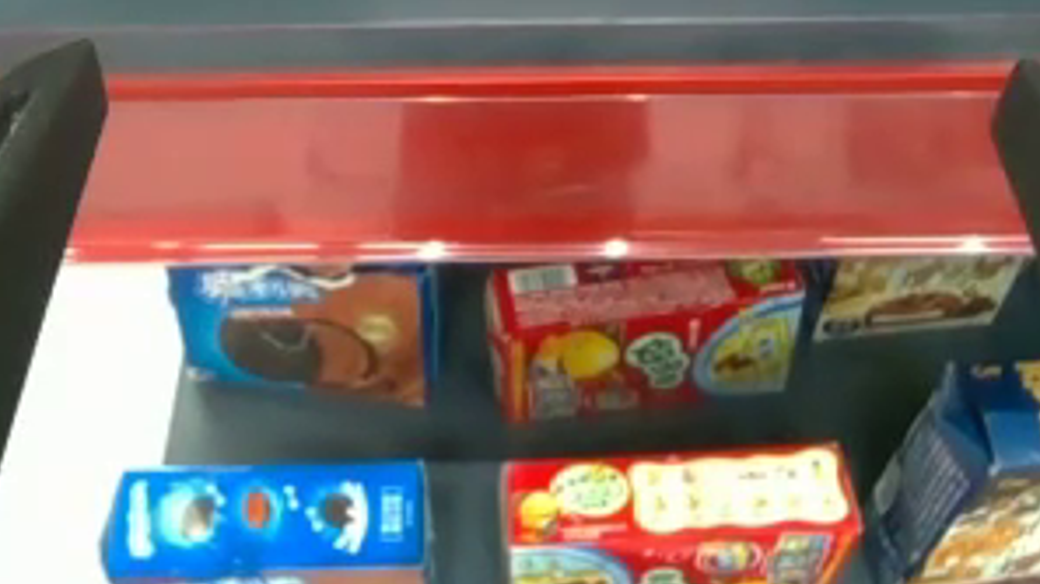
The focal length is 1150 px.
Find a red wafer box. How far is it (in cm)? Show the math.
Position in the image: (719, 529)
Edge pixels: (510, 540), (859, 522)
Size in the image = √((859 − 510)² + (540 − 522)²) = 349 px
True size ≈ 15.1 cm
Depth = focal length × true size ÷ size in the image = 1150 × 15.1 ÷ 349 = 49.8 cm
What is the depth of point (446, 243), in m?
0.228
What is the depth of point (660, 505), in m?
0.501
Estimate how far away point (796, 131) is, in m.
0.208
